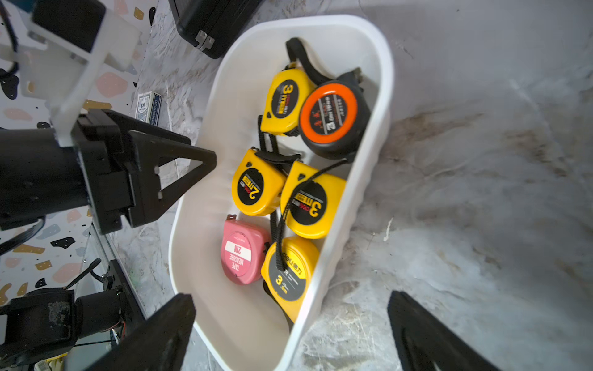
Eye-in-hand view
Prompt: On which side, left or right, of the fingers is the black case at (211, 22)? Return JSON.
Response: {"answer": "left"}

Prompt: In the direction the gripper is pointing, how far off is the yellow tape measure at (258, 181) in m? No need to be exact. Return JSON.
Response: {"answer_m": 0.11}

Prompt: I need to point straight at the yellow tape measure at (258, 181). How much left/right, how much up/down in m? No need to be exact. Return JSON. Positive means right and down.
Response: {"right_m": -0.03, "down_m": 0.00}

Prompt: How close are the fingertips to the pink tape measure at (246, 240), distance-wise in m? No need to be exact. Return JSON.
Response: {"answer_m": 0.12}

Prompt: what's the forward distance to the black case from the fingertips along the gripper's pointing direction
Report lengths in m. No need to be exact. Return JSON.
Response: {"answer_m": 0.25}

